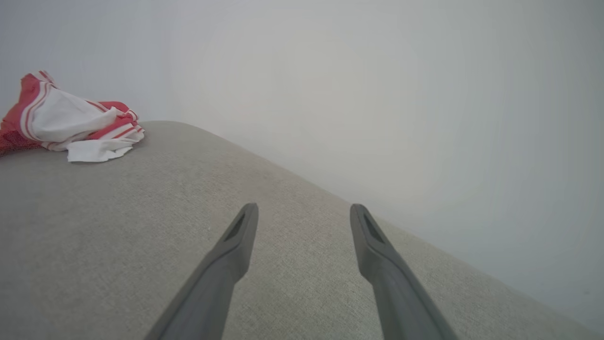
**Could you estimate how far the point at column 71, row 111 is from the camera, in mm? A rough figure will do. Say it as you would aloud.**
three hundred twenty-seven millimetres

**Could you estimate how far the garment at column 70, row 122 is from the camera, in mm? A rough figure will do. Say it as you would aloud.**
three hundred twenty-six millimetres

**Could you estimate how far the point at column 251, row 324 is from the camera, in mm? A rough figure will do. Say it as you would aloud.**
one hundred eighty-one millimetres

